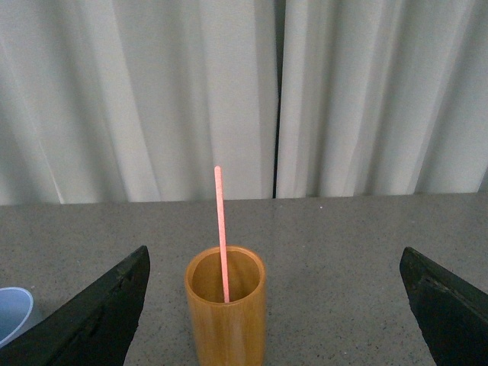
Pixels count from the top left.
Query: gripper has to go left to reach the holder at (226, 335)? Return a boolean.
Result: True
Query: From fingertips to the chopstick at (222, 229), what's the distance? Answer in mm. Roughly is fine.
Result: 232mm
Query: Question for the scene: gripper goes 200mm ahead in its facing direction — is the holder at (226, 335) still beyond it? Return a boolean.
Result: False
